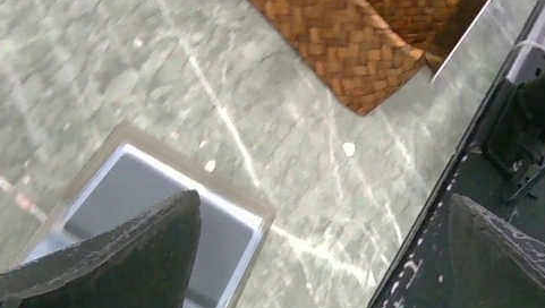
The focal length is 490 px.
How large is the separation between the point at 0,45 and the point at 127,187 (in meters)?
0.11

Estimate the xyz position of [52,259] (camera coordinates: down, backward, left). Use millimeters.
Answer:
(20, -99, 41)

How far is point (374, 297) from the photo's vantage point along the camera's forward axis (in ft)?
1.06

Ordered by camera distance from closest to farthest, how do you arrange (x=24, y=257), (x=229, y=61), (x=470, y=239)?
(x=470, y=239) → (x=24, y=257) → (x=229, y=61)

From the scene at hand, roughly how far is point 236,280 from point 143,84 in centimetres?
13.5

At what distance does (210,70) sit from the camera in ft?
1.12

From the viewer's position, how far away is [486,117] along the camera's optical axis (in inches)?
17.06

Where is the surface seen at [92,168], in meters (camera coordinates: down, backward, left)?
(0.007, -0.282, 0.096)

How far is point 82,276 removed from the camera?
0.09 metres

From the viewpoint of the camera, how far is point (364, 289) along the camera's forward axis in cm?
31.5

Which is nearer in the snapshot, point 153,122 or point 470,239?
point 470,239

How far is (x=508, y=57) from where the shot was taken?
1.649ft

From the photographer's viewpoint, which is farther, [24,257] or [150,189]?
[150,189]

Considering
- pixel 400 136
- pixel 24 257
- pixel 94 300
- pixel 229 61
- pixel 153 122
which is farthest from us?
pixel 400 136

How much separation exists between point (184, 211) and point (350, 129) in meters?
0.25

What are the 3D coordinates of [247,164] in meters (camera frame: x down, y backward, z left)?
(0.007, -0.323, 0.015)

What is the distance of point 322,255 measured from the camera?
31.4cm

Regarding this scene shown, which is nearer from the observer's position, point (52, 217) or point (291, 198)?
point (52, 217)

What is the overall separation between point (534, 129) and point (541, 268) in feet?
1.34

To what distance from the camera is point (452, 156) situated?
1.315ft

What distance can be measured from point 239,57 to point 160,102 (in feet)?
0.23

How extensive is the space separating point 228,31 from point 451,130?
206 millimetres

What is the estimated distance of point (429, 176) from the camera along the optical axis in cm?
37.9
